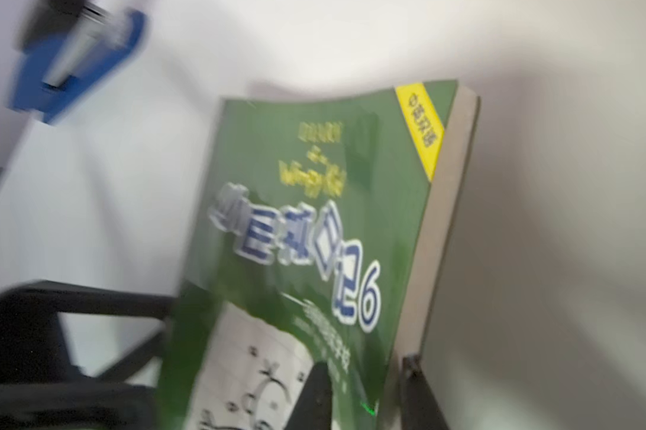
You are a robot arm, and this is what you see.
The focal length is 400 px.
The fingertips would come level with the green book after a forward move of 6.9 cm.
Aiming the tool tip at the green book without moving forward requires 1.2 cm left and 1.3 cm up.
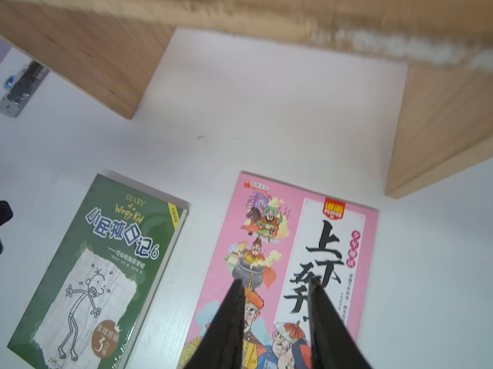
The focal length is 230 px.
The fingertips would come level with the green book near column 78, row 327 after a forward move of 9.6 cm.
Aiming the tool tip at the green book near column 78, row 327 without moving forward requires 23.2 cm left and 19.6 cm down.
